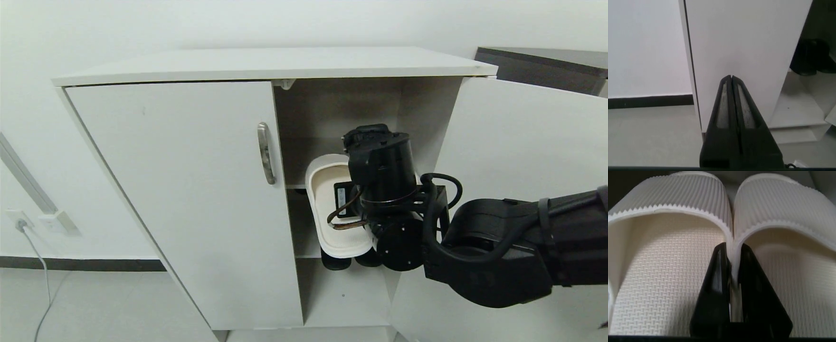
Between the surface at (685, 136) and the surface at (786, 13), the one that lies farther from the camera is the surface at (685, 136).
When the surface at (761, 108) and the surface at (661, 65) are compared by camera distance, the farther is the surface at (661, 65).
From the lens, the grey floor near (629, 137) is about 68 centimeters away.
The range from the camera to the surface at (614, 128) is 71 centimeters.
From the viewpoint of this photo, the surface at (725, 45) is 33 centimeters away.
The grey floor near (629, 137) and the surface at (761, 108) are 59 centimeters apart.
